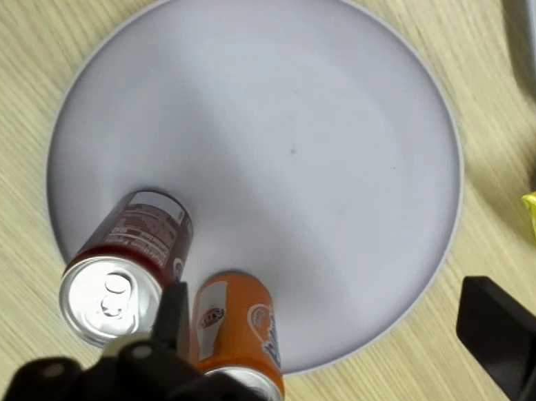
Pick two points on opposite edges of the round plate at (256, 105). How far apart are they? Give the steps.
True size ≈ 25.7 cm
Edges: (84, 66), (444, 253)
Apparent size = √((444 - 84)² + (253 - 66)²) = 406 px
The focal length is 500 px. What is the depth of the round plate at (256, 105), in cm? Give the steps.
Depth = focal length · true size / apparent size = 500 · 25.7 / 406 = 31.7 cm
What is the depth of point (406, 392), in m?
0.397
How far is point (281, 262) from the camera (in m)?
0.350
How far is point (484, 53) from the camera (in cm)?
30.1
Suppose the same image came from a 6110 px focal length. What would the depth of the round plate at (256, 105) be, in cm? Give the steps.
Depth = focal length · true size / apparent size = 6110 · 25.7 / 406 = 386.8 cm
